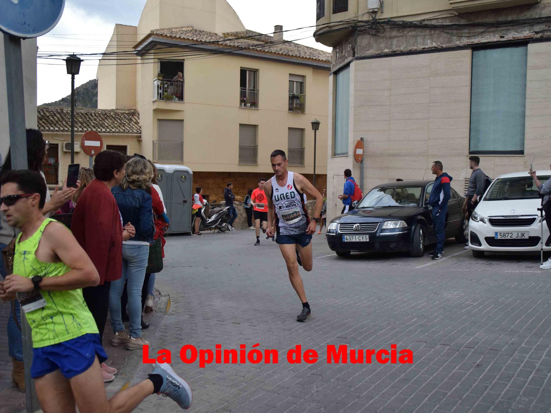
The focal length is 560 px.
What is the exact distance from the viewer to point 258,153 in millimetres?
35630

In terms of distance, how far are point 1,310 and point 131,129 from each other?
28771 mm

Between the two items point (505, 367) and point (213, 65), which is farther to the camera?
point (213, 65)

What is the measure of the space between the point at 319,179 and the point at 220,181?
25.3 feet

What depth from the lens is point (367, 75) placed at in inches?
758

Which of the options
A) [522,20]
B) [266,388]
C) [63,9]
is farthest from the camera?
[522,20]

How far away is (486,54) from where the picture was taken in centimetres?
1738

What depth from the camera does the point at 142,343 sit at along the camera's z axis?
5.61 m

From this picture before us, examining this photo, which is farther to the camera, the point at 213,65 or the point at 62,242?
the point at 213,65

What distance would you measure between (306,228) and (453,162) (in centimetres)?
1236

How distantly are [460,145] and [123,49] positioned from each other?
28033mm

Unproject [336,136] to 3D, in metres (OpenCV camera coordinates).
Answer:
(2.39, -2.73, 21.88)

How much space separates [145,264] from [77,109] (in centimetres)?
3082

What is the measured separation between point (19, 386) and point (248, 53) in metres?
32.1

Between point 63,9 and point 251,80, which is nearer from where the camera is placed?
point 63,9

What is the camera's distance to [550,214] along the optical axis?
965 cm

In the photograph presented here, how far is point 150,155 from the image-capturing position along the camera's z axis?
33.1 m

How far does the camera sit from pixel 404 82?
18606 mm

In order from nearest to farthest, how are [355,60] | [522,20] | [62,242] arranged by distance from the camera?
[62,242] → [522,20] → [355,60]

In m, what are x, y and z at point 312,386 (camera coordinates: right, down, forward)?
(0.29, 1.44, 4.47)

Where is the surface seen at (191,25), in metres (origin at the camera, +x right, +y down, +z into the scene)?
(-5.47, -11.84, 36.68)

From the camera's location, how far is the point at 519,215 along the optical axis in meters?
10.5

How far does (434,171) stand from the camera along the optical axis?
38.4 ft
